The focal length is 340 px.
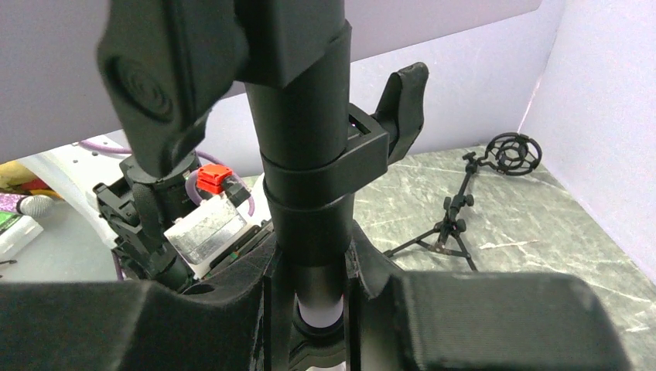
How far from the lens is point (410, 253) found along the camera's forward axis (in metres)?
0.58

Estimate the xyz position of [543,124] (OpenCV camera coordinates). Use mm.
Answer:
(459, -131, 729)

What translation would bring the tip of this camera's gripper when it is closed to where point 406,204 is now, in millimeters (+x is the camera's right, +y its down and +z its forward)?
(149, 22, 518)

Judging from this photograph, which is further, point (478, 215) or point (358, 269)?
point (478, 215)

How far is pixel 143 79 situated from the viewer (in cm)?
5.0

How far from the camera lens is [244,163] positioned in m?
0.78

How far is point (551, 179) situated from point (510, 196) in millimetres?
109

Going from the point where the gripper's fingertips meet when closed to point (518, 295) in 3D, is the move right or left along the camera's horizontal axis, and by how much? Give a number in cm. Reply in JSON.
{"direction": "right", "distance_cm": 2.4}

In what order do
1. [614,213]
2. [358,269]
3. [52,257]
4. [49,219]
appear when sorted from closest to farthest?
[358,269]
[614,213]
[52,257]
[49,219]

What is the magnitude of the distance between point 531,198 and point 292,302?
0.67 m

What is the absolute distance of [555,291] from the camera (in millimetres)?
33

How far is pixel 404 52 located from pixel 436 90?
118mm

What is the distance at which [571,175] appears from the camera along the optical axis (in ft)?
2.17

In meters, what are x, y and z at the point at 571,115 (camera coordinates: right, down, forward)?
(0.464, -0.134, 0.650)

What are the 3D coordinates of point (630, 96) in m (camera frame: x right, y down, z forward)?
(0.469, -0.139, 0.524)

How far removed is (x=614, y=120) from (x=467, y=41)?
0.29 m

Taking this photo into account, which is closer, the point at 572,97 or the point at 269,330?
the point at 269,330

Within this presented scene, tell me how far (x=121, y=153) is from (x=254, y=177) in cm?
41.4

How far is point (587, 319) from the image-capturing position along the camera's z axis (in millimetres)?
31

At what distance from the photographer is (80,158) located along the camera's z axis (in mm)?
347

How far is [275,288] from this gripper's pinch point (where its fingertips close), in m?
0.06

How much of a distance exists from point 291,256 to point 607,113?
68.2 cm

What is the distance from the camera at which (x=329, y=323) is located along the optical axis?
0.445ft

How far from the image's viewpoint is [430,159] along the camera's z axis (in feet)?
2.52

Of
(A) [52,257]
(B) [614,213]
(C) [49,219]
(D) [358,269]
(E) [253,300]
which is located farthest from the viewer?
(C) [49,219]

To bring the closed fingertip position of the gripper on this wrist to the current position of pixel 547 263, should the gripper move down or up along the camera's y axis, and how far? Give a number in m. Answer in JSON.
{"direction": "down", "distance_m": 0.112}

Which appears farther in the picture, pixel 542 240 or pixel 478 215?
pixel 478 215
